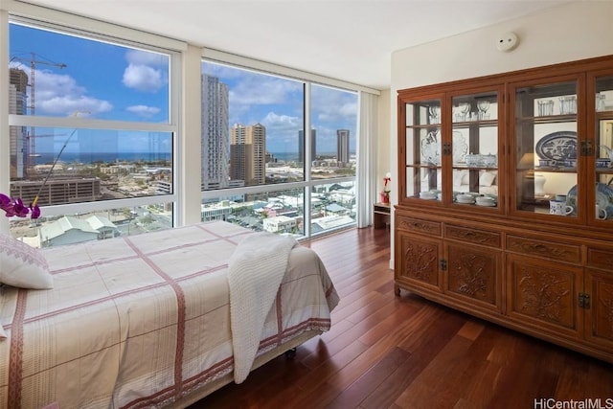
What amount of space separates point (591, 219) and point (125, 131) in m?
3.73

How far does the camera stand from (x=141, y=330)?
142 cm

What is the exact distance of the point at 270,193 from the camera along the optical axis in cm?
457

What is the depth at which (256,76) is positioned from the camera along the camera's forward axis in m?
4.20

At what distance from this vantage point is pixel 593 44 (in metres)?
2.27

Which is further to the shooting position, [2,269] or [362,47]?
[362,47]

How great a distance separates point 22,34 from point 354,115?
4327mm

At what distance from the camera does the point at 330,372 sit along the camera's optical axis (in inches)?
79.6

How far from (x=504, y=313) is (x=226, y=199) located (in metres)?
3.08

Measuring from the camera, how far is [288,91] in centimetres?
462

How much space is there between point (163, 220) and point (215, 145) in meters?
1.05

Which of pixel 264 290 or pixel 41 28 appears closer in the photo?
pixel 264 290

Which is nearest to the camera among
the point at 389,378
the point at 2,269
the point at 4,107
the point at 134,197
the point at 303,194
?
the point at 2,269

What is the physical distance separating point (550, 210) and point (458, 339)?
111 cm

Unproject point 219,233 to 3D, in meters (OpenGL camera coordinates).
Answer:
(-0.69, -0.23, -2.63)

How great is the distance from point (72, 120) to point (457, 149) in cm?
324

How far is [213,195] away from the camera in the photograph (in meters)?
3.84

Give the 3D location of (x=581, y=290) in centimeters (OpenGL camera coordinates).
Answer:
(172, -54, -207)

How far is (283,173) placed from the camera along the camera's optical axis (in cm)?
473

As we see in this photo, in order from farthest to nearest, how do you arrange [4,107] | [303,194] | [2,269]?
[303,194] > [4,107] > [2,269]

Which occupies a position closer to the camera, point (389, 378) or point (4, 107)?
point (389, 378)

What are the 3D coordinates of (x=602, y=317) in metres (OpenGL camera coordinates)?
(1.80, -0.69, -2.00)

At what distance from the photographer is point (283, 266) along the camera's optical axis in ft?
6.38
